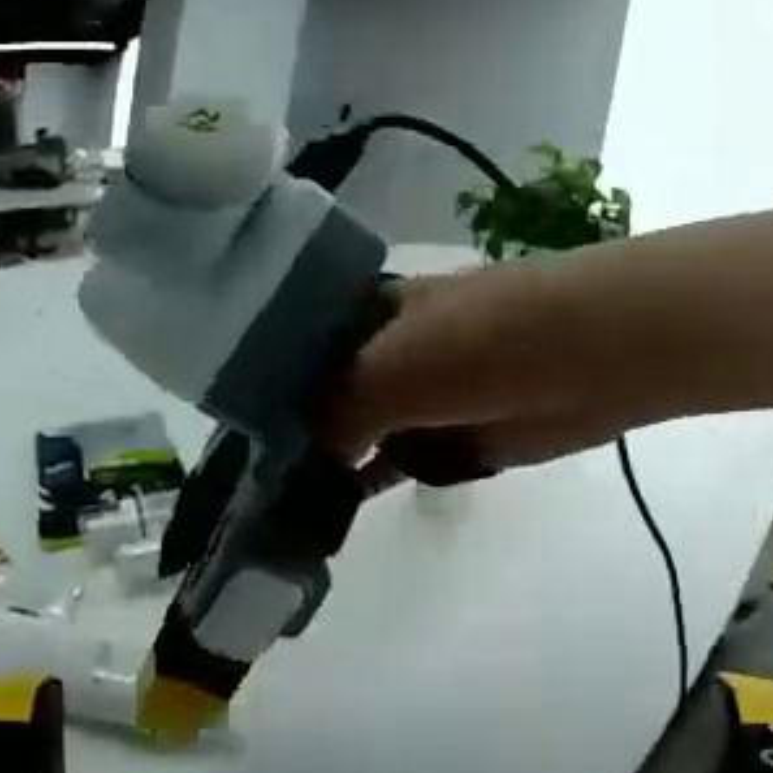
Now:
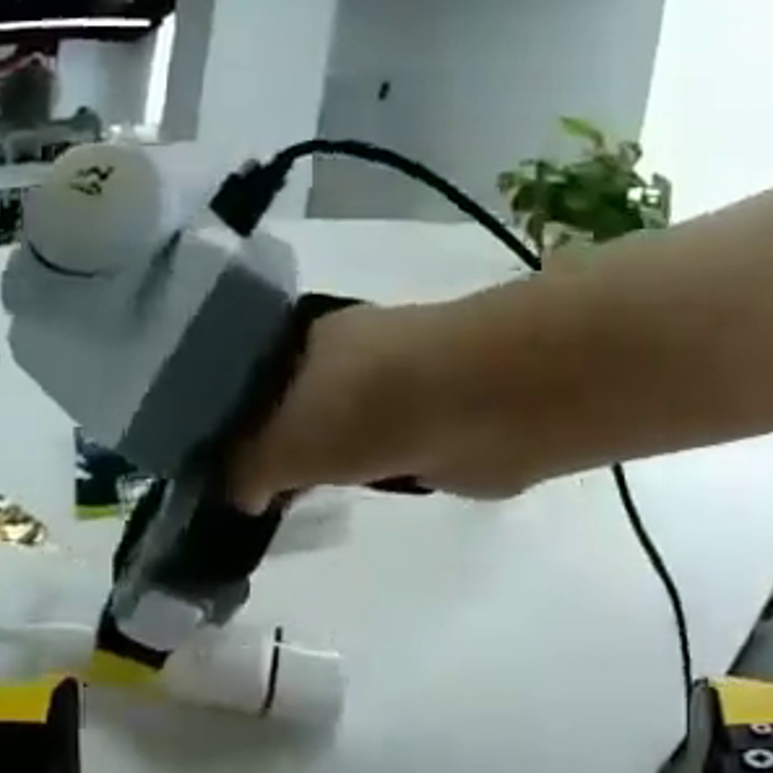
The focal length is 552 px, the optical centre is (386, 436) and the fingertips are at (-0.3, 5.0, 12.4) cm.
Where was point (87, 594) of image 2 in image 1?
[52, 625]
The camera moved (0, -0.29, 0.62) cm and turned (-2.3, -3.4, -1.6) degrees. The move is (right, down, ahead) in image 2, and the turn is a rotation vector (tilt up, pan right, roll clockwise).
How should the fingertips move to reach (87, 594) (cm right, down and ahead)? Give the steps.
In image 1: (52, 625)
Lens distortion: too large to triangulate
Depth by eye ≈ 22.5 cm
Right of the camera ≈ -14.1 cm
Down from the camera ≈ 7.5 cm
Offset = (right, down, depth) - fingertips = (-14.1, 7.5, 22.5) - (-0.3, 5.0, 12.4) = (-13.8, 2.5, 10.1) cm
Would the fingertips close on that exact spot? no
